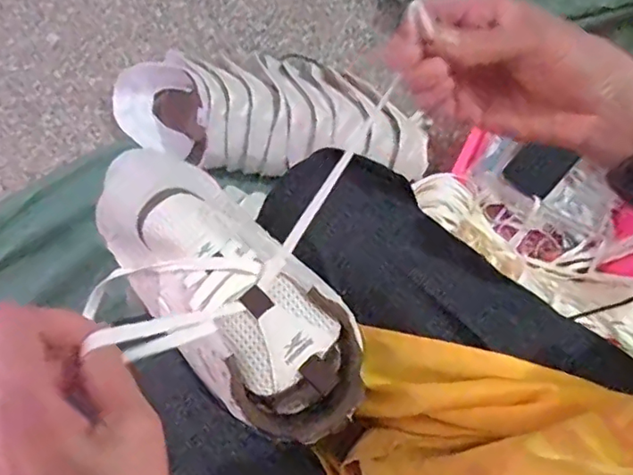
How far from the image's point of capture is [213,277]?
35.6 centimetres

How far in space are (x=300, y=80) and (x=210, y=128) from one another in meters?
0.153

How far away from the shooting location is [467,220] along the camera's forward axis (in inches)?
28.98

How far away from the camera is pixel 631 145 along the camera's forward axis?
317 millimetres

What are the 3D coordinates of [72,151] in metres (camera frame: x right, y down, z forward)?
(-0.400, -0.141, 0.899)

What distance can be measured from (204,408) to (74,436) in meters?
0.151

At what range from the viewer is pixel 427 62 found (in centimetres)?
29.9

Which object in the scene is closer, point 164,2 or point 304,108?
point 304,108

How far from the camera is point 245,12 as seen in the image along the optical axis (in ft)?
3.261

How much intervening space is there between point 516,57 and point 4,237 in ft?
2.676

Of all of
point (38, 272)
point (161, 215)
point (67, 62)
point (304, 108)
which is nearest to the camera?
point (161, 215)

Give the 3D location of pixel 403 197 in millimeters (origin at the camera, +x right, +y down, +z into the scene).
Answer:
(71, -32, 444)

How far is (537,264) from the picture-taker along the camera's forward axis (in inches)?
30.46

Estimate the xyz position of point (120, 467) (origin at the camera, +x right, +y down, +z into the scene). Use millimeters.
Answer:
(-78, 92, 218)

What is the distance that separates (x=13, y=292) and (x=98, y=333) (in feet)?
2.167

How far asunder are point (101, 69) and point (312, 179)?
2.239 ft

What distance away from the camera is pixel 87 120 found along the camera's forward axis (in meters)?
0.915

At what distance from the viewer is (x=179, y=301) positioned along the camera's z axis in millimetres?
356

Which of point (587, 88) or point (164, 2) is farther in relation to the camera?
point (164, 2)

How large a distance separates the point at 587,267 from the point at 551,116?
1.677 ft

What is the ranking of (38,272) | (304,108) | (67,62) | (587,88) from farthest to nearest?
(67,62) > (38,272) > (304,108) > (587,88)

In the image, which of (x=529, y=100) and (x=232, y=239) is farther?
(x=232, y=239)

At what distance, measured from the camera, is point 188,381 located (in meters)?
0.362
